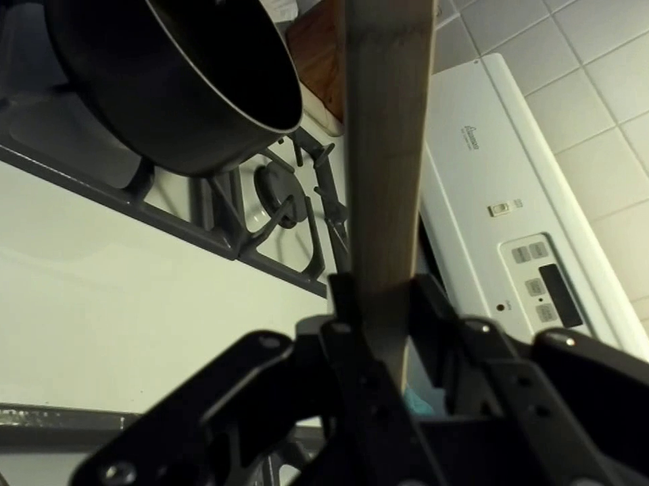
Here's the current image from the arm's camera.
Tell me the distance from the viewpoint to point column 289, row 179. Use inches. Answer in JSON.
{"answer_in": 23.2}
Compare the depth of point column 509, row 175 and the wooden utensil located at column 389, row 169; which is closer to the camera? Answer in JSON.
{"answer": "wooden utensil located at column 389, row 169"}
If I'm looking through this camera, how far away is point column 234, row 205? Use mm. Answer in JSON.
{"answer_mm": 459}
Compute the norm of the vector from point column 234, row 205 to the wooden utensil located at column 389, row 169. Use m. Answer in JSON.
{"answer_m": 0.341}
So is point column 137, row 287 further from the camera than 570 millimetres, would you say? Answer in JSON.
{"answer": false}
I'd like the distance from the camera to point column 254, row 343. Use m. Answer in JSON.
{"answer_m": 0.117}
